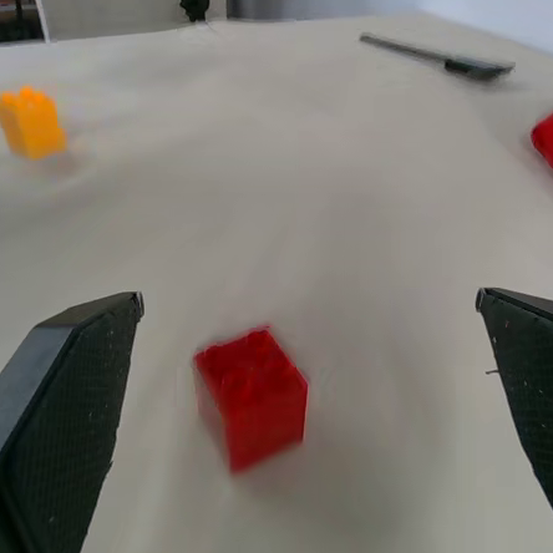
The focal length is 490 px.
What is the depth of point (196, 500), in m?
0.172
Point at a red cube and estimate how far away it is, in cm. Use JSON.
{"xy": [250, 386], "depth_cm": 16.5}
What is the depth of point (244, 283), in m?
0.260
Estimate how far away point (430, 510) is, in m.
0.165
